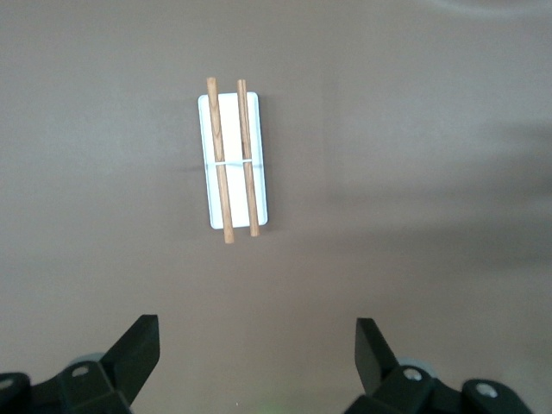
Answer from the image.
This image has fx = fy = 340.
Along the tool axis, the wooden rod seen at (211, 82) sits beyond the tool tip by 32.6 cm.
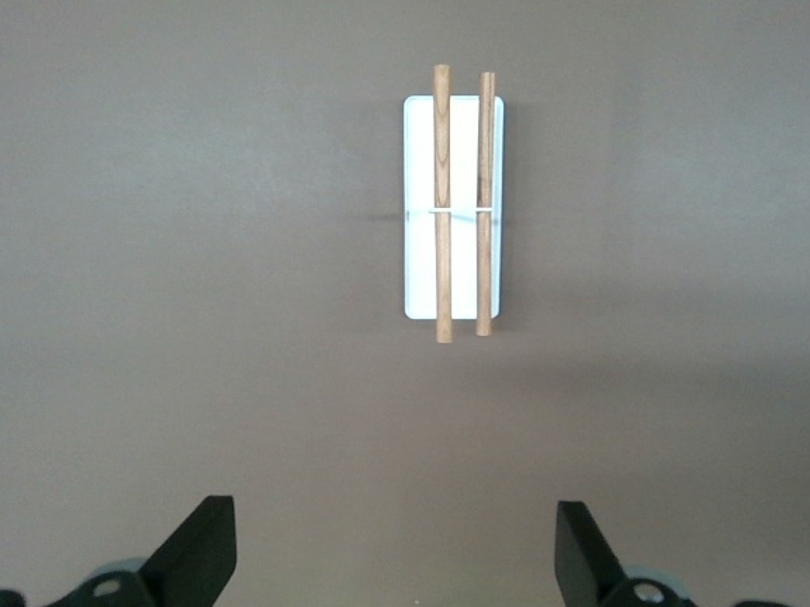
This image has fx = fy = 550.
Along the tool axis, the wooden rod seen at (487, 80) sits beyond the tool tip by 34.4 cm.
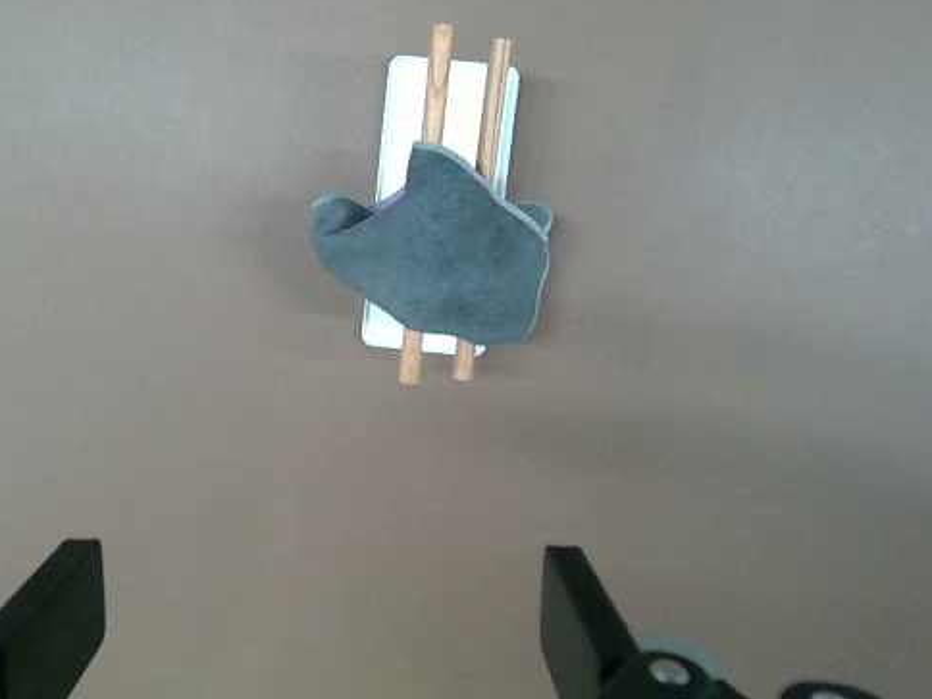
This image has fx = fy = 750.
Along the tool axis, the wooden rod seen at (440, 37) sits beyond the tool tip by 34.0 cm.
